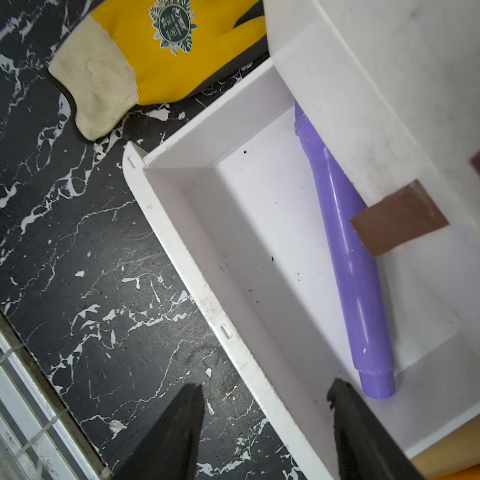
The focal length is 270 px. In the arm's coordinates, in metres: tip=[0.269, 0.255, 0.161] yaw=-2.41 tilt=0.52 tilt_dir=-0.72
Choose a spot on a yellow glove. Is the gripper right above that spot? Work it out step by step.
Yellow glove: pixel (141, 54)
Going straight down, the gripper lands at: (286, 313)
Gap right in the image ≈ -0.125 m
Gap up in the image ≈ 0.211 m
Image right, in the arm's axes = (cos(yaw), sin(yaw)) = (cos(-2.41), sin(-2.41)) = (-0.744, -0.668)
Image up, in the arm's axes = (-sin(yaw), cos(yaw)) = (0.668, -0.744)
Move = gap right · image right + gap up · image up = -0.125 · (-0.744, -0.668) + 0.211 · (0.668, -0.744) = (0.234, -0.073) m
Goal = tip + move = (0.269, 0.255) + (0.234, -0.073) = (0.503, 0.182) m
Distance to move = √(0.234² + (-0.073)²) = 0.245 m
Lined up (within 0.02 m)? 0.245 ≥ 0.02, so no
